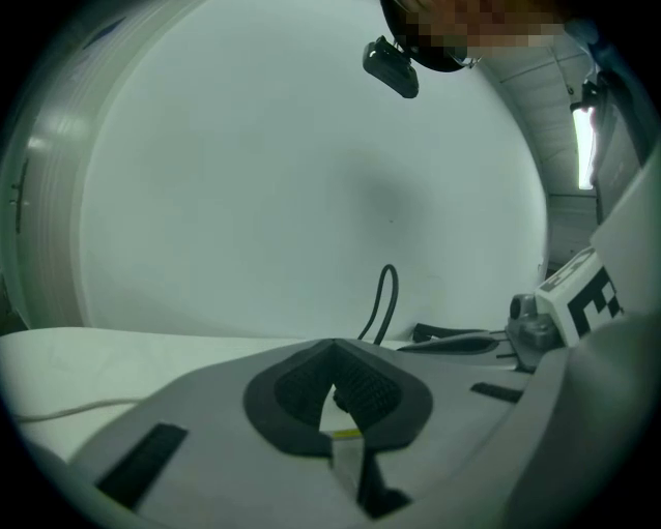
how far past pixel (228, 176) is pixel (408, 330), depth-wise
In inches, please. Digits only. 5.2
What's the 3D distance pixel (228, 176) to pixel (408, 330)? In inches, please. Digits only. 16.9
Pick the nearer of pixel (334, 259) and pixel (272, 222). pixel (272, 222)
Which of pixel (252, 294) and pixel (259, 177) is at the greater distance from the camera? pixel (252, 294)
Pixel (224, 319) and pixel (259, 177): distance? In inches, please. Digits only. 8.8
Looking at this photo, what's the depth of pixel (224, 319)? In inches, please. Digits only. 8.6
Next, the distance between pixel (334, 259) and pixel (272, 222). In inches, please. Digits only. 4.1
